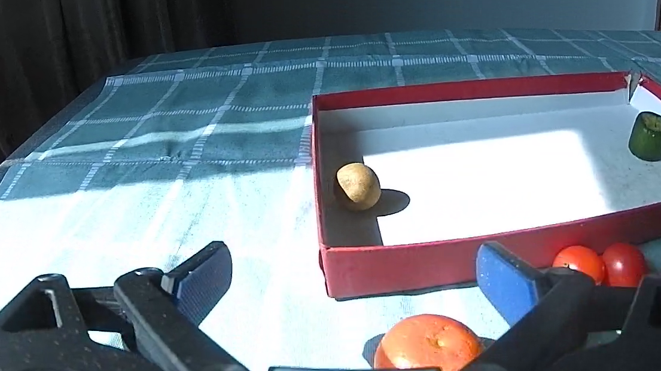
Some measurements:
Counting items across the picture from one side, which side, left or right, should you count from for the small tan fruit near (355, 184) to be counted before the green chunk? left
In a selfie-style mirrored version of this photo, is the green chunk on the left side? yes
